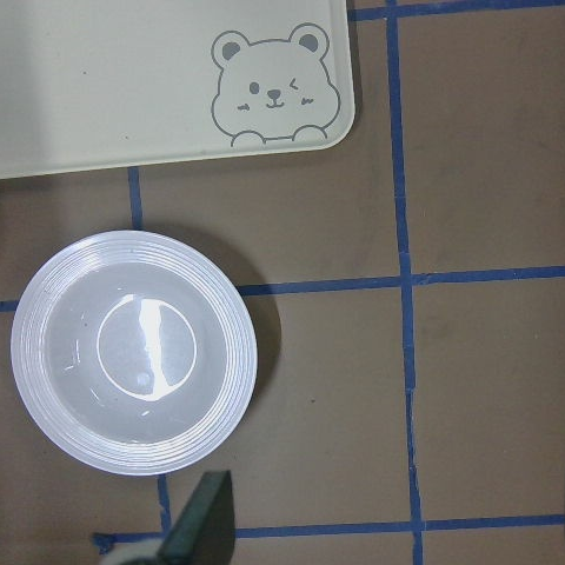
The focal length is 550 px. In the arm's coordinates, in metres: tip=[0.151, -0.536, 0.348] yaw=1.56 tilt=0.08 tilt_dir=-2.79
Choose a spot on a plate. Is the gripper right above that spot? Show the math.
Plate: pixel (134, 341)
Going straight down, the gripper lands at: (380, 330)
Error right in the image ≈ -0.232 m
Error up in the image ≈ -0.007 m
Image right, in the arm's axes = (cos(yaw), sin(yaw)) = (cos(1.56), sin(1.56)) = (0.011, 1.000)
Image up, in the arm's axes = (-sin(yaw), cos(yaw)) = (-1.000, 0.011)
Move = error right × image right + error up × image up = -0.232 × (0.011, 1.000) + (-0.007) × (-1.000, 0.011) = (0.004, -0.232) m
Goal = tip + move = (0.151, -0.536) + (0.004, -0.232) = (0.155, -0.768) m
Distance to move = √(0.004² + (-0.232)²) = 0.232 m
Lined up (within 0.02 m)? 0.232 ≥ 0.02, so no
